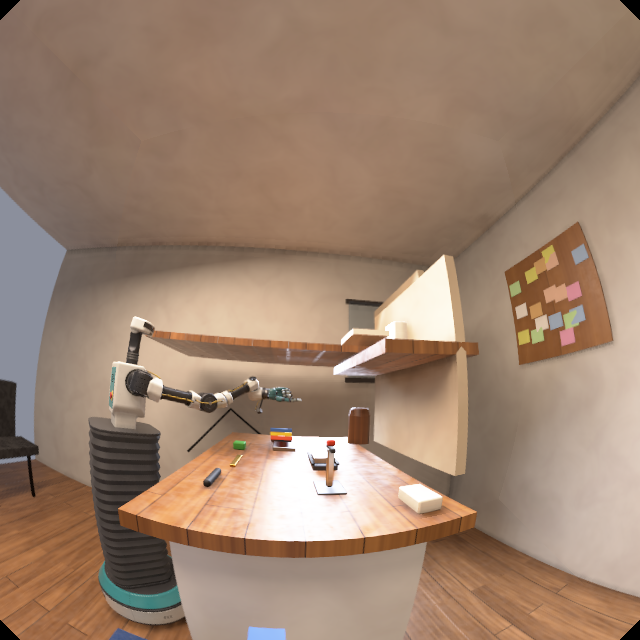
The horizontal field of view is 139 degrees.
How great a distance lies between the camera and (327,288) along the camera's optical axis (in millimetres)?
2669

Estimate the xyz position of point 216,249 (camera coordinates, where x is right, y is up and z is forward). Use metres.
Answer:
(-1.116, 0.760, 2.635)

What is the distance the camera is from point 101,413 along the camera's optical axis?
1.975 meters

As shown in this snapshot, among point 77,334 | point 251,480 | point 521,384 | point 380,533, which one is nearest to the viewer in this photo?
point 380,533

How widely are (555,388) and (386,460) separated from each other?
5.428 feet

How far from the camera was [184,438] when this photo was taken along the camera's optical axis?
2.076m

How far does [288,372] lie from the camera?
238.8cm

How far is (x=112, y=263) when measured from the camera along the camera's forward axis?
7.959 feet

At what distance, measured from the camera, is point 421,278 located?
1.238 metres

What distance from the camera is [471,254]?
237.1cm

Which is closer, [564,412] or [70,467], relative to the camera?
[564,412]

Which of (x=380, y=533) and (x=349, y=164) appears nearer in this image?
(x=380, y=533)

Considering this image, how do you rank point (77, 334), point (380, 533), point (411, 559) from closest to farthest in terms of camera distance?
1. point (380, 533)
2. point (411, 559)
3. point (77, 334)

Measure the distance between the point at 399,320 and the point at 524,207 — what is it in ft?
5.019

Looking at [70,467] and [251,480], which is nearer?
[251,480]

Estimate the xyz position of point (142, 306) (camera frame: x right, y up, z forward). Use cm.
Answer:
(-187.2, 14.2, 235.4)

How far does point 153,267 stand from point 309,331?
187.2 cm

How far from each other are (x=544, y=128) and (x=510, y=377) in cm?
188.4

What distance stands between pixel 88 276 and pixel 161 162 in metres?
1.993

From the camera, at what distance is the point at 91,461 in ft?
2.380

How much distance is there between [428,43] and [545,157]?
1181 mm

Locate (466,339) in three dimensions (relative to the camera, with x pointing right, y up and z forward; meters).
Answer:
(1.500, -0.200, 2.420)

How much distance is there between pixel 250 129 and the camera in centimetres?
129.9
